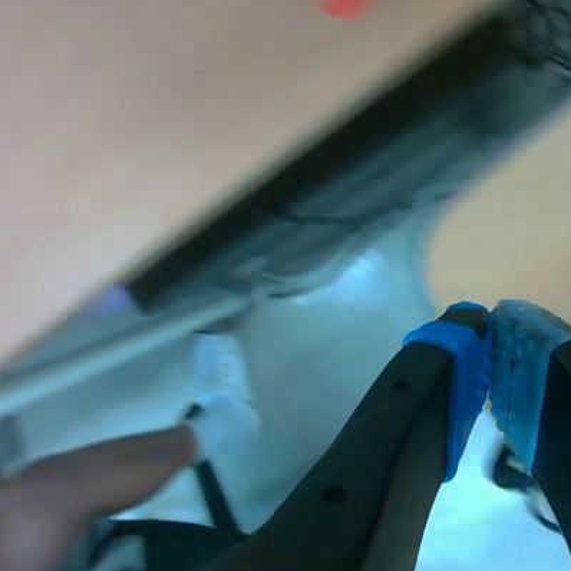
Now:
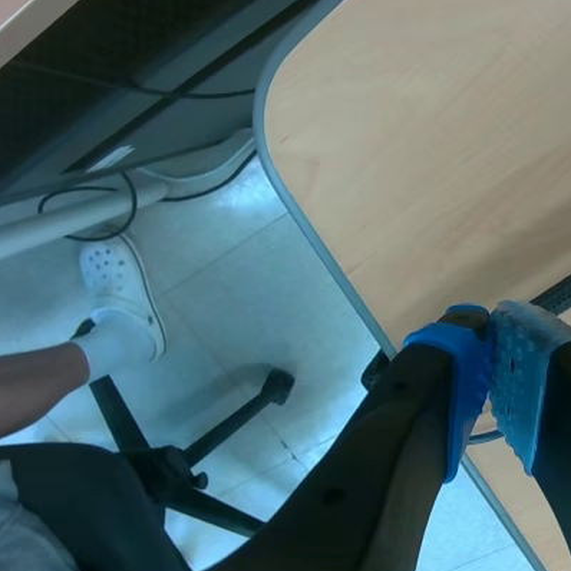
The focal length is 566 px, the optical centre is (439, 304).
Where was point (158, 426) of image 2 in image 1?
[251, 505]
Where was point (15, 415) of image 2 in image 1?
[140, 492]
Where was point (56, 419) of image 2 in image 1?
[158, 498]
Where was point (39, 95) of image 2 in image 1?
[214, 225]
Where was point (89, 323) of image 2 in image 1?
[197, 407]
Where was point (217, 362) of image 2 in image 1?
[309, 446]
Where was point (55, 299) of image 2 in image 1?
[169, 384]
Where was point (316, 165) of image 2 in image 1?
[462, 293]
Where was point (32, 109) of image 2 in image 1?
[205, 236]
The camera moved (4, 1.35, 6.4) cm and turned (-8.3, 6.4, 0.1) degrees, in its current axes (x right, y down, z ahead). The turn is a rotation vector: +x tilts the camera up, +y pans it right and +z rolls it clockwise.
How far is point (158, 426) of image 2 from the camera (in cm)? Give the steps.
In image 1: (251, 505)
Lens distortion: small
With the camera's turn undone = (251, 505) rotated by (8.3, -6.4, -0.1) degrees = (187, 424)
Parallax in x = 187 - 158 = 29 px
Pixels from centre = 187 - 439 = -252 px
Depth = (focal length * move right - pixels from centre * move ahead) / parallax = (566 * 4 - (-252) * 6.4) / 29 = (2264 - (-1612.8)) / 29 = 3876.8 / 29 = 133.7 cm
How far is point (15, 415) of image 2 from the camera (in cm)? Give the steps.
In image 1: (140, 492)
Lens distortion: too large to triangulate
Depth ≈ 85.0 cm
